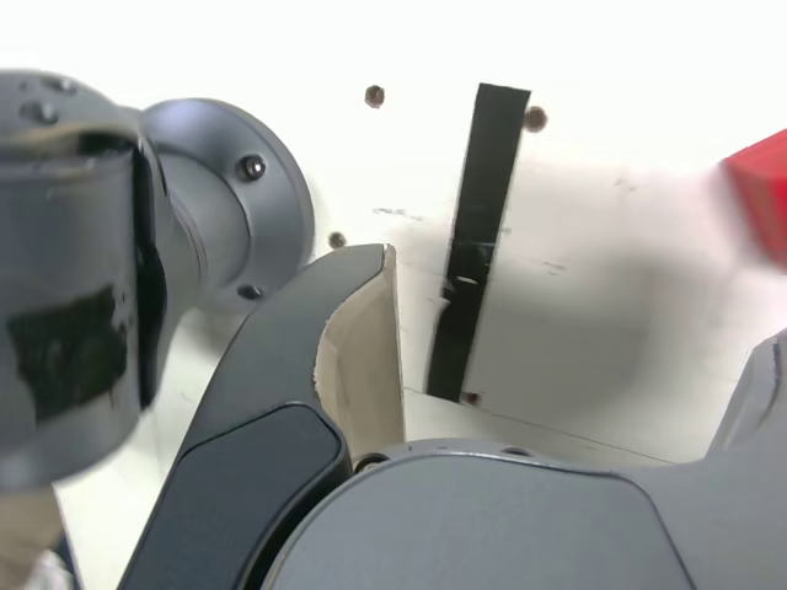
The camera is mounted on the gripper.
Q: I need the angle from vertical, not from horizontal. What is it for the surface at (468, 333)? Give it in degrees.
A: 90
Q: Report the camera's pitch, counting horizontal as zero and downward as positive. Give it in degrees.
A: 61
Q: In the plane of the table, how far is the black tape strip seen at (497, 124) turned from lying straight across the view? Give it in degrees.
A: 83
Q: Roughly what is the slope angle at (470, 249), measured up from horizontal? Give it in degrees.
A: 0
